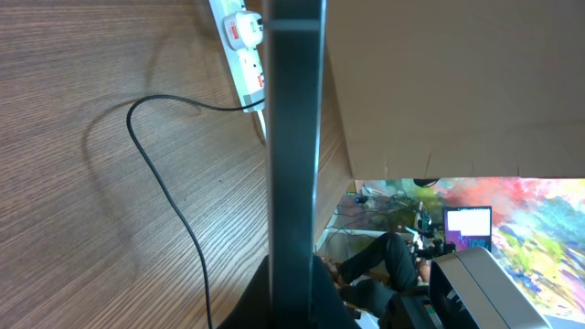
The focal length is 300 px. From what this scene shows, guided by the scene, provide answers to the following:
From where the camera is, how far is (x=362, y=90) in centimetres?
81.6

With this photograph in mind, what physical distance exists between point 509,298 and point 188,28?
0.436 meters

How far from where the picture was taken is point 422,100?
2.488ft

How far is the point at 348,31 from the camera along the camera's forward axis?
0.758 meters

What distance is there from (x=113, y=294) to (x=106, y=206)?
0.094 m

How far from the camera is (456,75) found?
70.1cm

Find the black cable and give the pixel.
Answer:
[172, 201]

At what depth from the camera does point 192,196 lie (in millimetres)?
401

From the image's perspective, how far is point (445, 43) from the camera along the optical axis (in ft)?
2.230

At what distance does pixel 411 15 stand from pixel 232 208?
597 mm

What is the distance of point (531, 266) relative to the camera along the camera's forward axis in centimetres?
230.2

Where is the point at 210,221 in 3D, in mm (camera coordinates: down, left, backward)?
(82, 120, -431)

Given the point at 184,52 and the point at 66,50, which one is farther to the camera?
the point at 184,52

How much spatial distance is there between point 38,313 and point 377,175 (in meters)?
0.826

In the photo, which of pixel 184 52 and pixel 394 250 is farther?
pixel 394 250

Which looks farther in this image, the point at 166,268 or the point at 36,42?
the point at 166,268

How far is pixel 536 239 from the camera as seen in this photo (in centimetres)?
222.6

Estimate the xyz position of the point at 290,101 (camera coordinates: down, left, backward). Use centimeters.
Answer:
(-1.1, 0.0, -5.1)

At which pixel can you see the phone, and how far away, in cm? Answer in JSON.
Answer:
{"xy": [292, 137], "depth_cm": 5.4}
